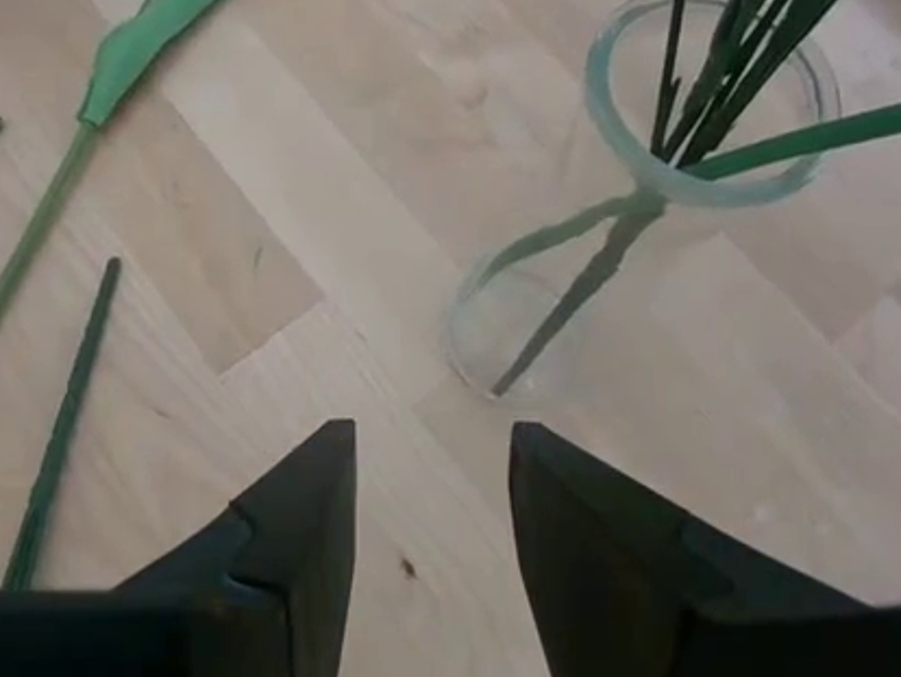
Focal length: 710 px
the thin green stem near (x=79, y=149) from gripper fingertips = 219 mm
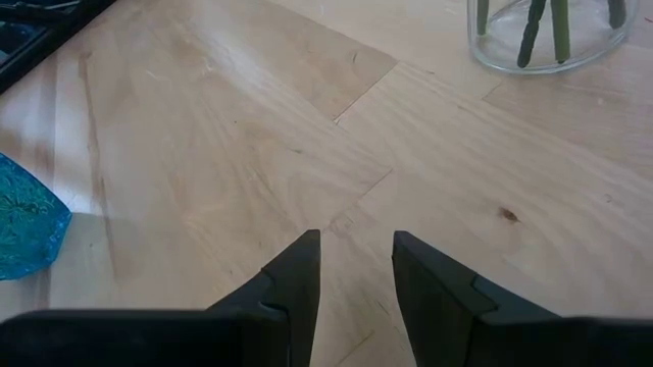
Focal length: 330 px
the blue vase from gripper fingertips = 210 mm
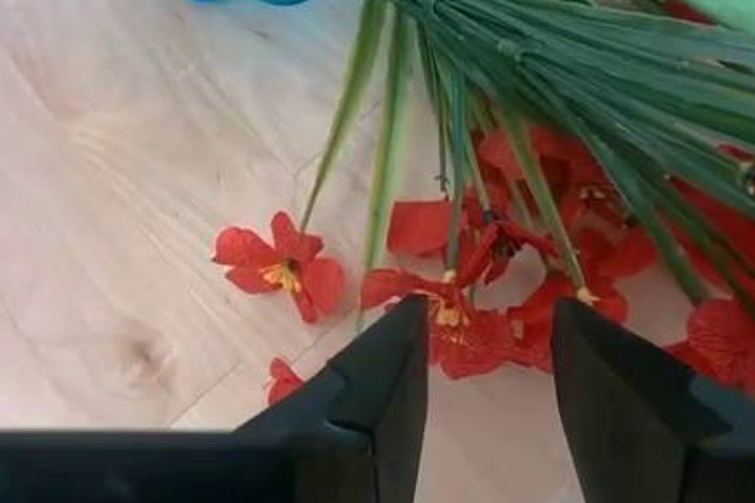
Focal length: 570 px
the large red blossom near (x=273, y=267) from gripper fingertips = 79 mm
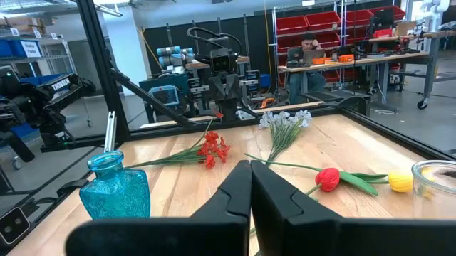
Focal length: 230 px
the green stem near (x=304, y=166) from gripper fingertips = 385 mm
